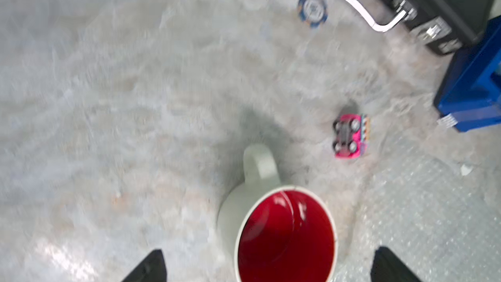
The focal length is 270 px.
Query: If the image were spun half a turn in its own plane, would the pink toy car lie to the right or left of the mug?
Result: left
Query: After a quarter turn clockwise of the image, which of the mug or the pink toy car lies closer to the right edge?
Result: the pink toy car
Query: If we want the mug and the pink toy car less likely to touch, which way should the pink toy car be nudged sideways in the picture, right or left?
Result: right
